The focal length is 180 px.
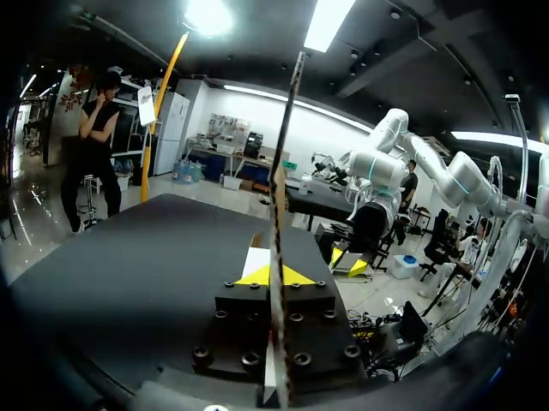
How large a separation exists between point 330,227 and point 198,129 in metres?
4.351

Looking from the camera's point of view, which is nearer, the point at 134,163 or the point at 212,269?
the point at 212,269

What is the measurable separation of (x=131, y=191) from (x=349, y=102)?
5.425m

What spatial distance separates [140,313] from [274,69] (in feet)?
16.440

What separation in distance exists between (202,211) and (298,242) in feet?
1.218

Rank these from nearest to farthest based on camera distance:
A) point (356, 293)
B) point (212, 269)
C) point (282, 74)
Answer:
point (212, 269), point (356, 293), point (282, 74)

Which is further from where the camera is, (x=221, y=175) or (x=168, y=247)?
(x=221, y=175)

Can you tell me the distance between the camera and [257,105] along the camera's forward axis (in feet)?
14.650

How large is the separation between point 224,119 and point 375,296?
200.43 inches

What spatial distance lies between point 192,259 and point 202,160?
4.389m

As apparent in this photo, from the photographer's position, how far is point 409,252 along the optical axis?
315.5 cm

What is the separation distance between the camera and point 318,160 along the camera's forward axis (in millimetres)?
4708

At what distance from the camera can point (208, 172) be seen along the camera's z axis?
430.0 cm

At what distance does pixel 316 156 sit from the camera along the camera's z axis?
466.8cm

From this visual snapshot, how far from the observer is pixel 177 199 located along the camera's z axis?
2.270 ft

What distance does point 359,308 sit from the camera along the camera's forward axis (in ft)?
4.328

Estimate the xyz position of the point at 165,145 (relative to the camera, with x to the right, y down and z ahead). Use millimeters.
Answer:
(-2425, -1228, 3294)

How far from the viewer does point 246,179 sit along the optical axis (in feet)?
14.635

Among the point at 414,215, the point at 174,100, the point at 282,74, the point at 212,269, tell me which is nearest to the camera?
the point at 212,269

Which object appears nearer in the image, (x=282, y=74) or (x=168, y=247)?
(x=168, y=247)

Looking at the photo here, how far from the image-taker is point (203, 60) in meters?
3.329

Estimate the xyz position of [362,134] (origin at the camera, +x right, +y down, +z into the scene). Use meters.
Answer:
(2.557, -1.970, 4.686)

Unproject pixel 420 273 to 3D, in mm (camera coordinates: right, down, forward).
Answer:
(2446, 1229, 2150)
